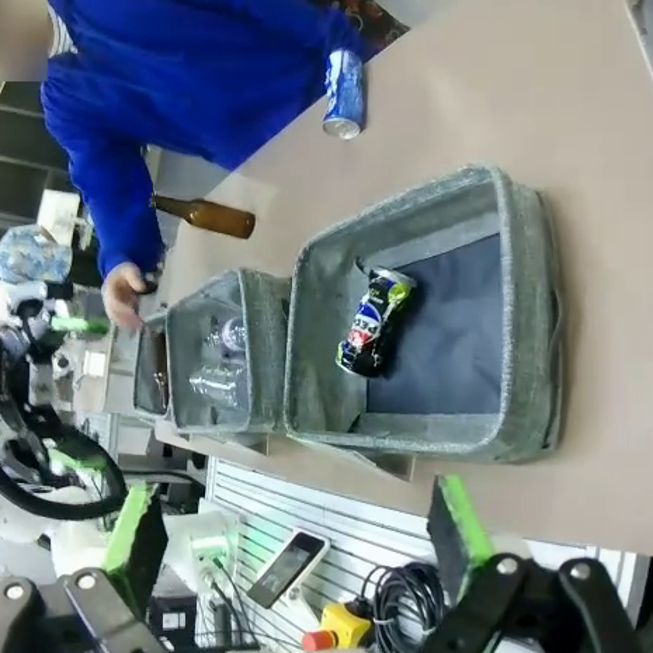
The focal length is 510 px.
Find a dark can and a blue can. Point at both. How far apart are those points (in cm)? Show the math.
Dark can: pixel (375, 322), depth ~ 50.3 cm
Blue can: pixel (341, 94), depth ~ 62.5 cm
Offset in the image plane ~ 31.8 cm
Depth offset = 62.5 - 50.3 = 12.2 cm
Straight-line distance = sqrt(offset in the image plane**2 + depth offset**2) = sqrt(31.8**2 + 12.2**2) = 34.1 cm
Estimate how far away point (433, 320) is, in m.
0.49
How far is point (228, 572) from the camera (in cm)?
104.4
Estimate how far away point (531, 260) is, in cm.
33.7
